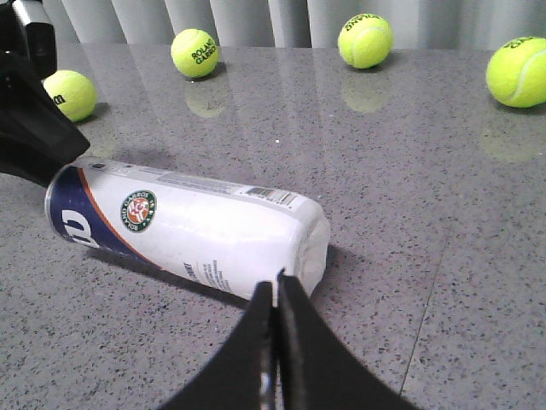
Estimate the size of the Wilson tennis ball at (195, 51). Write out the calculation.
Physical size: about 6.5 cm
Edge pixels: (178, 69), (211, 36)
Apparent size = sqrt((211 - 178)^2 + (69 - 36)^2) = 47 px
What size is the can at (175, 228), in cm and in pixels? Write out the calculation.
Physical size: about 20.7 cm
Edge pixels: (45, 206), (326, 255)
Apparent size = sqrt((326 - 45)^2 + (255 - 206)^2) = 285 px
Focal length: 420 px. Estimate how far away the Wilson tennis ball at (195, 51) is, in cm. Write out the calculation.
Distance = focal length * physical size / apparent size = 420 * 6.5 / 47 = 58.1 cm
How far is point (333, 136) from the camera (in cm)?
44.0
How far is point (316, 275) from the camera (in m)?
0.27
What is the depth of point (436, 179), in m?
0.36
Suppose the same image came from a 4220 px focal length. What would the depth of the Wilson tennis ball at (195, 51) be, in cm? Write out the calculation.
Distance = focal length * physical size / apparent size = 4220 * 6.5 / 47 = 583.6 cm
